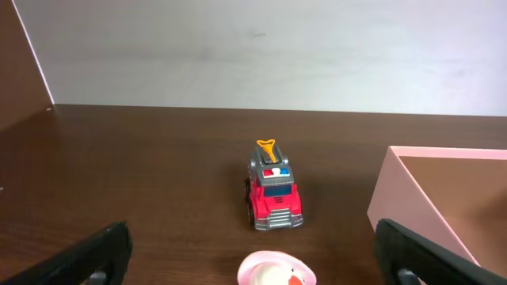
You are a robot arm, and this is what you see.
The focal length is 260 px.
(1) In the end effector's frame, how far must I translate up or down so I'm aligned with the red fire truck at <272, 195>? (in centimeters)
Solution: down by 11.3 centimeters
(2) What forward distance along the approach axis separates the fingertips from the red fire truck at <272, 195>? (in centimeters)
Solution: 17.0 centimeters
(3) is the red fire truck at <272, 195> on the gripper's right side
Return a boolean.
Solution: true
